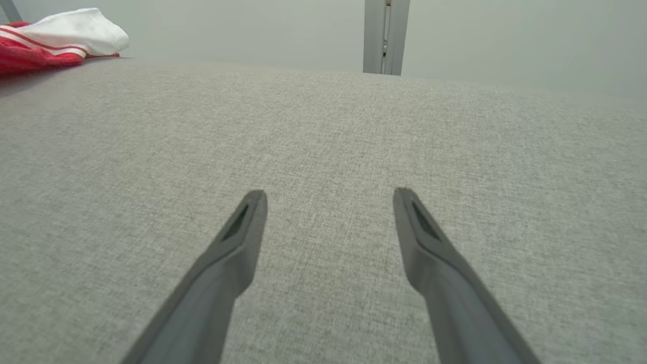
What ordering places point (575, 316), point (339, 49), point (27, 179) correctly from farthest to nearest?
1. point (339, 49)
2. point (27, 179)
3. point (575, 316)

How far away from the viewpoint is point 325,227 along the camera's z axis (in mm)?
152

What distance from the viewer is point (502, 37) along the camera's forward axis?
51.3 centimetres

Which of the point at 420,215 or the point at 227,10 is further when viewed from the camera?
the point at 227,10

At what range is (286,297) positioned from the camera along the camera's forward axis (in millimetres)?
127

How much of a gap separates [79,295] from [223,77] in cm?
23.1

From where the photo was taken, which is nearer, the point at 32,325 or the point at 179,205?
the point at 32,325

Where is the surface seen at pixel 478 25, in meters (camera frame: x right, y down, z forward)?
(0.254, -0.257, 0.513)

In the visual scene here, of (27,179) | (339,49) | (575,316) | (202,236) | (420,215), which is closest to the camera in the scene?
(420,215)

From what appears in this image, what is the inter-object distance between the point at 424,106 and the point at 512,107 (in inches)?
2.72

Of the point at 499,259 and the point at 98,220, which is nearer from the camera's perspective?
the point at 499,259

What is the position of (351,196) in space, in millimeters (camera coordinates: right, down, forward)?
(14, 8, 167)

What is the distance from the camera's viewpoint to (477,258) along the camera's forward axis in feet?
0.449

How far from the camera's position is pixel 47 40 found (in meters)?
0.358

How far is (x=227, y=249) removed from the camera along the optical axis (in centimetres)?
8.1

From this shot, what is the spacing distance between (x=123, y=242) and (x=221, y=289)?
0.349 feet

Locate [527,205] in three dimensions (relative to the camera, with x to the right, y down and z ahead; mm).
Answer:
(102, 12, 159)

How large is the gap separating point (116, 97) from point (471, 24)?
52.6 centimetres

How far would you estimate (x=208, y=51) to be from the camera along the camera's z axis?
2.327ft

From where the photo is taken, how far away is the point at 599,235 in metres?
0.145

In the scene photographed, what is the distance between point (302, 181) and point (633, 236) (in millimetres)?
160

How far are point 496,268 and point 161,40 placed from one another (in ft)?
2.765

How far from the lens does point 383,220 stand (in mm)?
154
